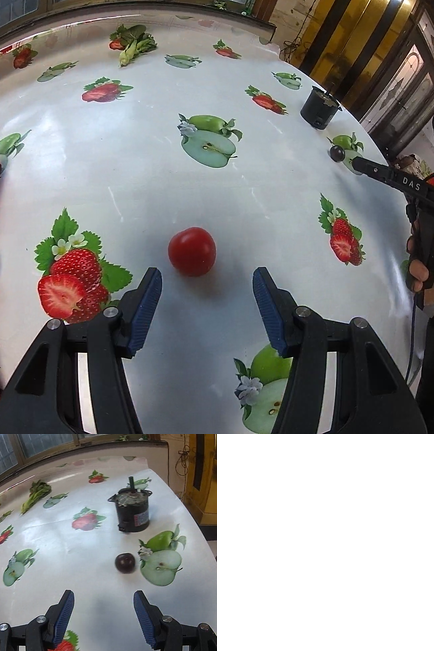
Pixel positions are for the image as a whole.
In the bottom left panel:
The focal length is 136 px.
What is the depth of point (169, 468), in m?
0.928
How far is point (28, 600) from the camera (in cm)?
18.3
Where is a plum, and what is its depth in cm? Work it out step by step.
Pixel: (124, 563)
Opposite edges: (115, 563), (136, 563)
Span in the image = 136 - 115 = 21 px
Actual span ≈ 2.8 cm
Distance = focal length * actual span / span in the image = 136 * 2.8 / 21 = 18.1 cm
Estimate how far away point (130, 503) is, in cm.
19.4
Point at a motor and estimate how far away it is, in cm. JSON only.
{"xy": [131, 512], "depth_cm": 20.2}
